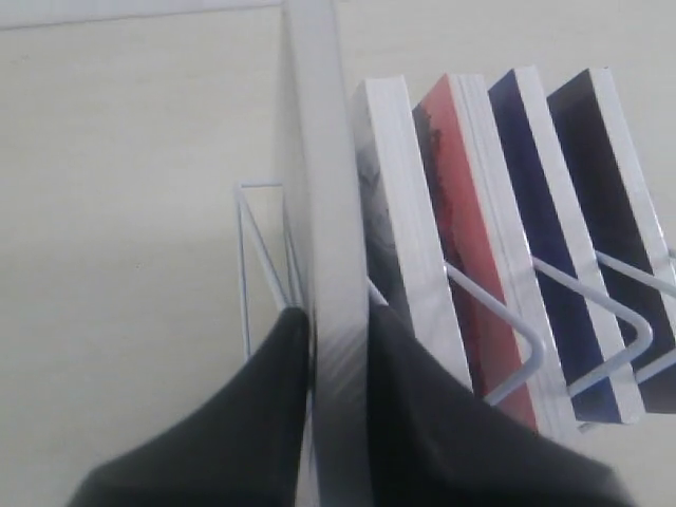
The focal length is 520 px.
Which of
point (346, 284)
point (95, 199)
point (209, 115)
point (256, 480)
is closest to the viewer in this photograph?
point (256, 480)

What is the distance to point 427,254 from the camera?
18.5 centimetres

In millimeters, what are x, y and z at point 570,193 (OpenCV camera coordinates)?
(94, -14, 210)

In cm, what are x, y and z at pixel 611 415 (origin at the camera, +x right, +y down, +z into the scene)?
(9.9, 6.7, 19.0)

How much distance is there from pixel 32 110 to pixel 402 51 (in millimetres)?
305

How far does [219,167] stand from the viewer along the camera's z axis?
401mm

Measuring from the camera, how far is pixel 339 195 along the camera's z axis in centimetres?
11.4

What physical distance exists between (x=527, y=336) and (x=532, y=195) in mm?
63

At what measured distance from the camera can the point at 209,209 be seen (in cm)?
39.0

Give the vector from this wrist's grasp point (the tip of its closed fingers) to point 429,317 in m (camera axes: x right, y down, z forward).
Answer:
(0.030, -0.002, 0.059)

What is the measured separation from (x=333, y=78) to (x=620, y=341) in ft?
0.49

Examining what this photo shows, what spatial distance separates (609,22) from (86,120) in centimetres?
50.4

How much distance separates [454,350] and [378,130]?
8.4cm

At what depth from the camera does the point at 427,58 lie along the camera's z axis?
1.553 ft

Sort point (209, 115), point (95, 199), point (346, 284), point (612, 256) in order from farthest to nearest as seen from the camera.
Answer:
point (209, 115) > point (95, 199) > point (612, 256) > point (346, 284)

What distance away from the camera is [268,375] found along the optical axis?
84 millimetres

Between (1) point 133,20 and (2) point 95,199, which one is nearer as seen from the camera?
(2) point 95,199

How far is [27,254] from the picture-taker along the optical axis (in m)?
0.35

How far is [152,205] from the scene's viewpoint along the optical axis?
38.2cm

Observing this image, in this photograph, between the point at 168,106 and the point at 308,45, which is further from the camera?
the point at 168,106

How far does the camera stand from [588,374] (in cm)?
19.7

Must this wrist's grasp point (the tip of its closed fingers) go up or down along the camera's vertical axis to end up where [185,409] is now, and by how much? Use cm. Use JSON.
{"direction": "down", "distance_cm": 8.7}

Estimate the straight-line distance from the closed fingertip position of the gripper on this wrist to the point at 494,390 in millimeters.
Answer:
95

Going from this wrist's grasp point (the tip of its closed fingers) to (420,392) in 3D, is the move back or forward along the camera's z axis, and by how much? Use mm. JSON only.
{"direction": "back", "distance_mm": 41}

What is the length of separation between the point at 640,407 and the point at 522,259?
0.218 ft

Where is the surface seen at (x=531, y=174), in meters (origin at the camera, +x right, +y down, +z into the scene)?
(0.081, -0.023, 0.217)

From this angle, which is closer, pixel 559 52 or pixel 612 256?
pixel 612 256
